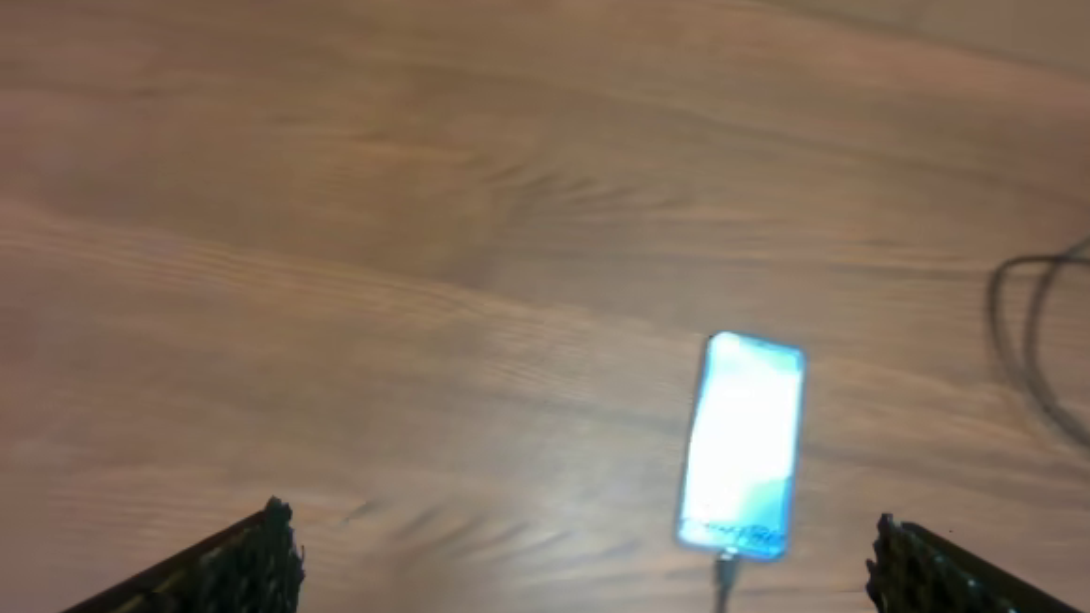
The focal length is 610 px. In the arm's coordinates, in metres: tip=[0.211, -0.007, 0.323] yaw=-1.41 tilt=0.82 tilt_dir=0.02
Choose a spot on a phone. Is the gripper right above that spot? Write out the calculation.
Phone: at (747, 445)
Going straight down, the gripper lands at: (512, 555)
Gap right in the image ≈ 0.167 m
Gap up in the image ≈ 0.078 m
Image right, in the arm's axes = (cos(yaw), sin(yaw)) = (cos(-1.41), sin(-1.41)) = (0.160, -0.987)
Image up, in the arm's axes = (-sin(yaw), cos(yaw)) = (0.987, 0.160)
Move = gap right × image right + gap up × image up = 0.167 × (0.160, -0.987) + 0.078 × (0.987, 0.160) = (0.104, -0.152) m
New position = tip + move = (0.211, -0.007) + (0.104, -0.152) = (0.315, -0.159) m
Length of the move = √(0.104² + (-0.152)²) = 0.184 m
Lined up (within 0.02 m)? 0.184 ≥ 0.02, so no
